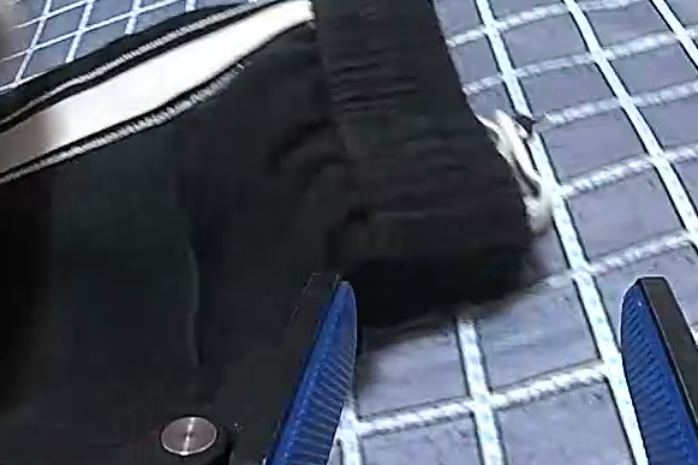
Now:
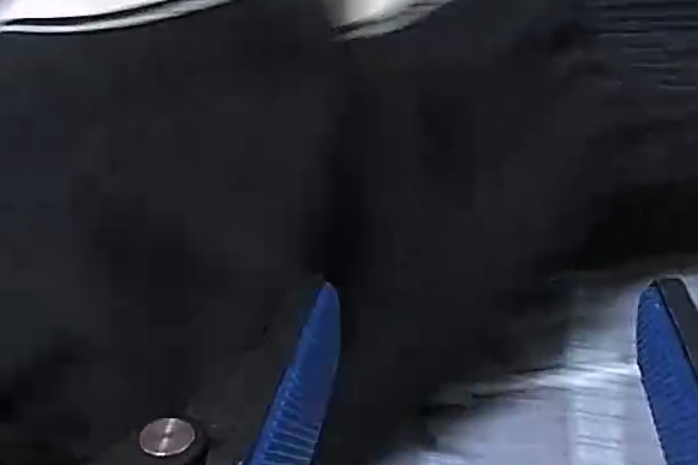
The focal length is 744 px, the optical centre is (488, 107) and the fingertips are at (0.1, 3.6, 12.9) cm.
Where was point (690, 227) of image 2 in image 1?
[432, 294]
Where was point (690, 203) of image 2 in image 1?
[420, 276]
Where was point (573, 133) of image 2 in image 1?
[317, 219]
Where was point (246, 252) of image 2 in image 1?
[48, 342]
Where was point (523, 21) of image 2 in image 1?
[269, 117]
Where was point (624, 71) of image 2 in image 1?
[363, 158]
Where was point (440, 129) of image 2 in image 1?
[199, 220]
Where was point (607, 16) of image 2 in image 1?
[348, 107]
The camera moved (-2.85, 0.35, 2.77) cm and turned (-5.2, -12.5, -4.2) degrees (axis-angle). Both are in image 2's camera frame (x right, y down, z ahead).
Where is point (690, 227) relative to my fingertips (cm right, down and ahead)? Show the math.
Match in image 1: (432, 294)
Lens distortion: too large to triangulate
Depth by eye ≈ 21.2 cm
Right of the camera ≈ 6.0 cm
Down from the camera ≈ 3.6 cm
Offset = (right, down, depth) - fingertips = (6.0, 3.6, 21.2) - (0.1, 3.6, 12.9) = (5.9, 0.0, 8.3) cm
If I closed now, would that point be between the fingertips? no
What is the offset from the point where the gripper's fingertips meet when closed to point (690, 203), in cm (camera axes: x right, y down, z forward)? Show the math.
Match in image 1: (420, 276)
Lens distortion: small
With the camera's turn undone = (420, 276) rotated by (5.2, 12.5, 4.2) degrees = (573, 207)
Disparity in x = 573 - 690 = -117 px
Pixels from centre = 573 - 488 = 85 px
Depth = (focal length × move right - pixels from centre × move ahead) / disparity = (744 × (-2.85) - 85 × 2.77) / (-117) = (-2120.4 - 235.45) / (-117) = -2355.85 / (-117) = 20.1 cm
Right of the camera ≈ 5.7 cm
Down from the camera ≈ 2.7 cm
Offset = (right, down, depth) - fingertips = (5.7, 2.7, 20.1) - (0.1, 3.6, 12.9) = (5.6, -0.9, 7.2) cm
If I closed now, would that point be between the fingertips? no
